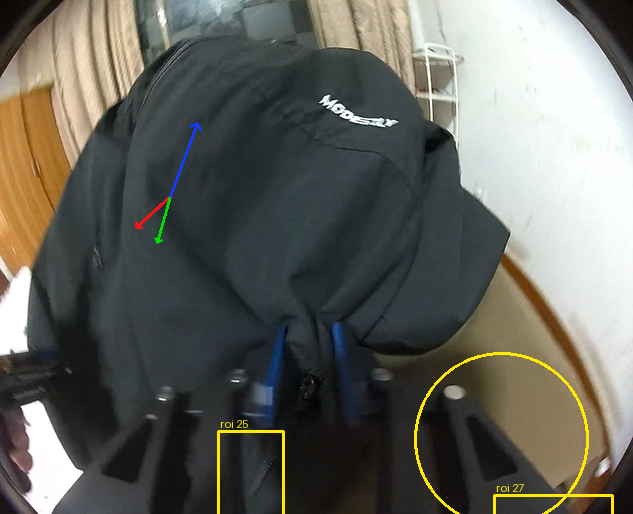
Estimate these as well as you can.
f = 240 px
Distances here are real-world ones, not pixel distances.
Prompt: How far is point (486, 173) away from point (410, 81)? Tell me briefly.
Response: Estimated: 58.3 cm.

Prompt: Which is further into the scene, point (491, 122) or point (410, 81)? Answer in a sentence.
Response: That's point (410, 81).

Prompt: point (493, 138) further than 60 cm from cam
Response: Yes

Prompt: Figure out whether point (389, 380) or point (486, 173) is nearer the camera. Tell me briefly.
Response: Point (389, 380), by the look of it.

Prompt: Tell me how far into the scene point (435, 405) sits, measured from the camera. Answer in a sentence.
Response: I'd estimate 6.0 cm.

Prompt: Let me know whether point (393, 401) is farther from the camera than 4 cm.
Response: Yes

